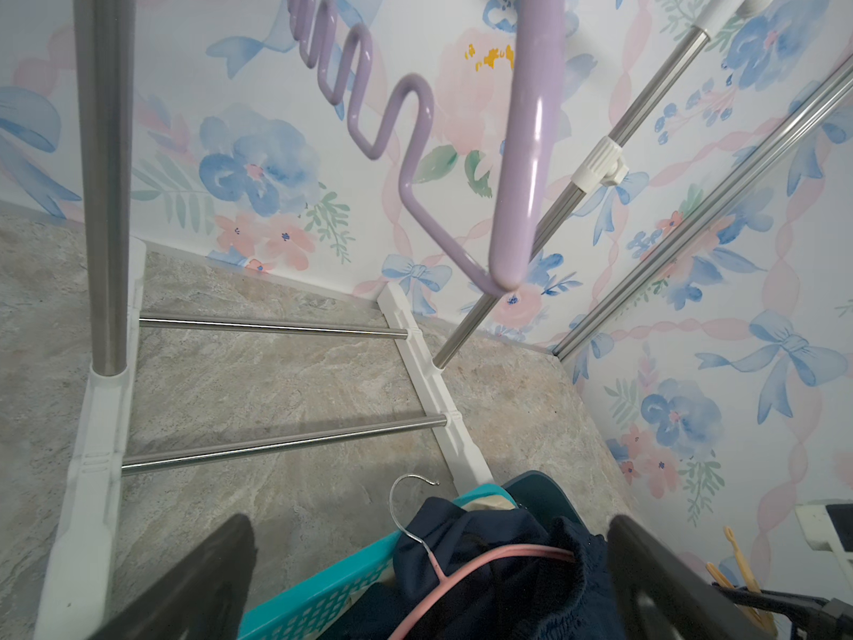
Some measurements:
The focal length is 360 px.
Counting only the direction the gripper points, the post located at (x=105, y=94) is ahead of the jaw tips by 6.1 inches.
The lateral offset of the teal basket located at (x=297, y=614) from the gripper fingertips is 3.8 inches left.
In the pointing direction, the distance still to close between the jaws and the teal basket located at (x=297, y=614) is 2.9 inches.
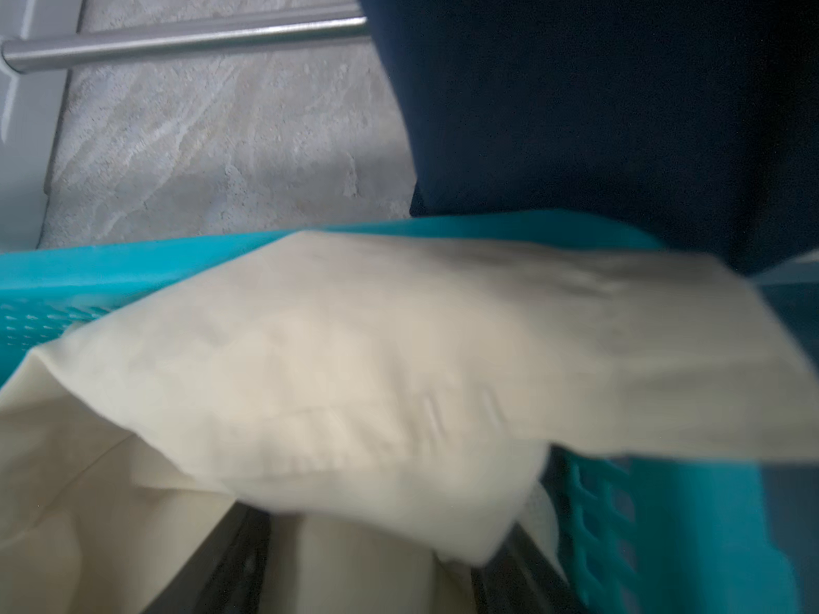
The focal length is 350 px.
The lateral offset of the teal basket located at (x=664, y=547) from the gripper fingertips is 2.4 inches right.
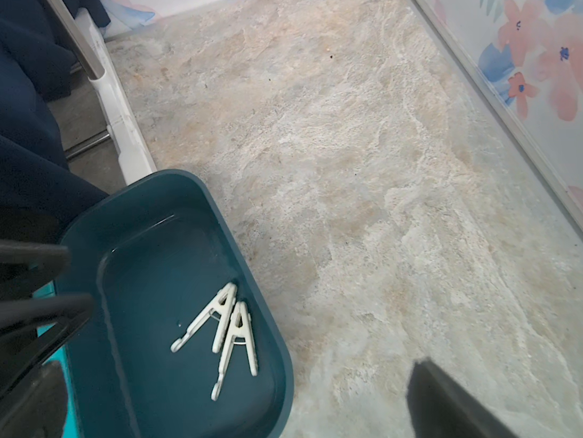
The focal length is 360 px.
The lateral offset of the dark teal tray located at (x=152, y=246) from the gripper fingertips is 4.2 inches left.
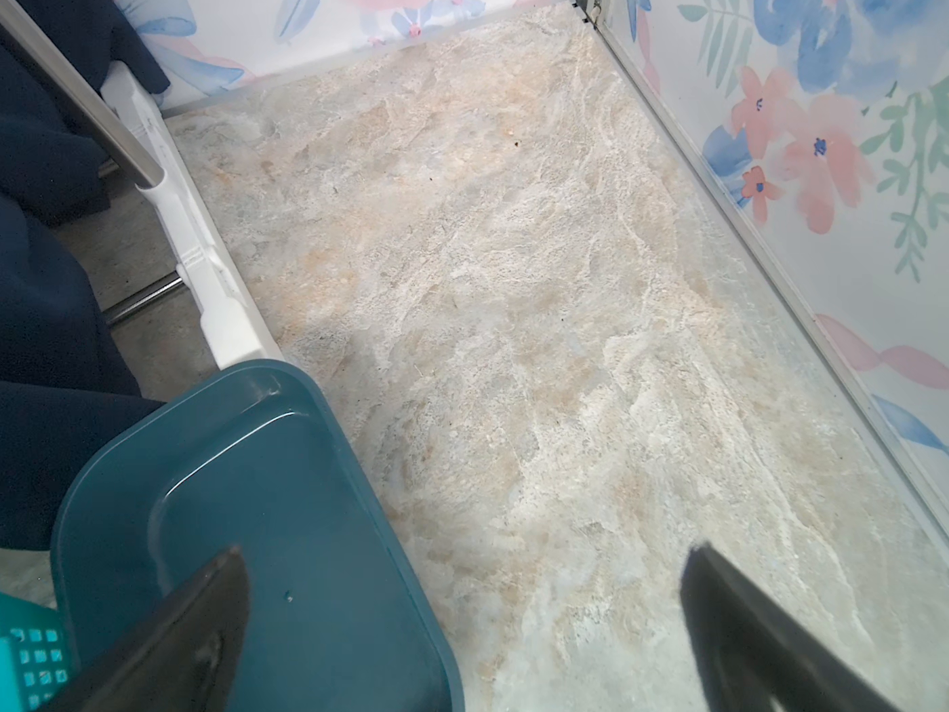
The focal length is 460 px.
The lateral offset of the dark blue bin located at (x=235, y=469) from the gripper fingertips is 6.8 inches left.
